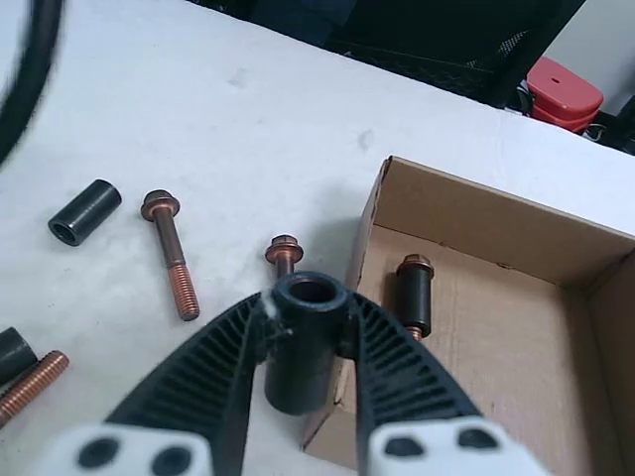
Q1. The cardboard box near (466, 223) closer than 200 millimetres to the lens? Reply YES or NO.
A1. NO

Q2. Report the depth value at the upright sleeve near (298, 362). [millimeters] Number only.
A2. 126

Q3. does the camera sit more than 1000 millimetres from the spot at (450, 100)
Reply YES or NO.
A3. NO

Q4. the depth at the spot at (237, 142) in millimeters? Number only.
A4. 384

